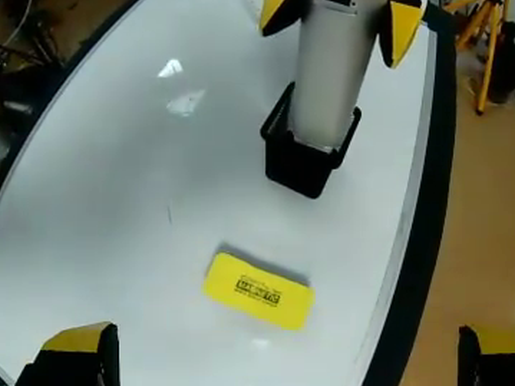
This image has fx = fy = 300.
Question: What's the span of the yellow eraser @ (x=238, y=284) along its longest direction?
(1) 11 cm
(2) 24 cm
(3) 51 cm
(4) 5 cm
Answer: 1

